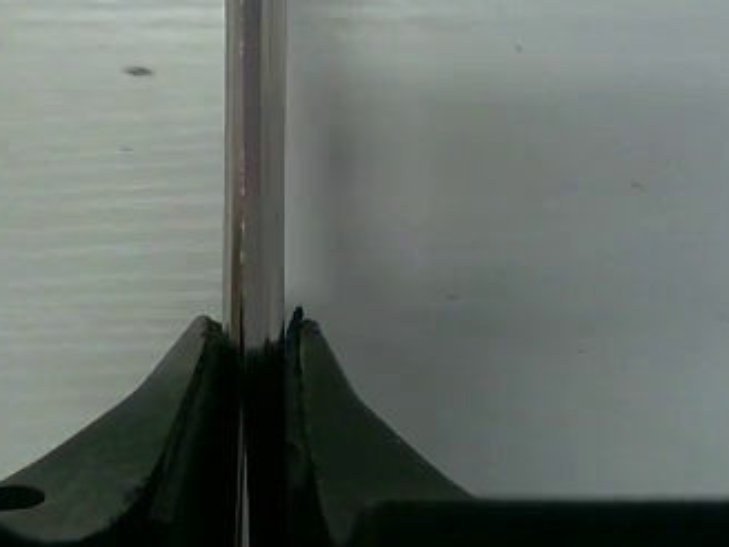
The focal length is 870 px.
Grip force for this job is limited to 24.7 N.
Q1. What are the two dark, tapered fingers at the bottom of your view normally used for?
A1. Gripping and holding objects

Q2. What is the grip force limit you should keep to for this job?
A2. The grip force limit is 24.7 N.

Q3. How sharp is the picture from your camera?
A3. Somewhat soft and blurry

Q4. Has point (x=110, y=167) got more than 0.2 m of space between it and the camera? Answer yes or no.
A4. No

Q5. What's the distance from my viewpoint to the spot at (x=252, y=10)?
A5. About 0.156 m

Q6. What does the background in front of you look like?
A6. It is a plain, pale grey-white surface with a few small dark specks.

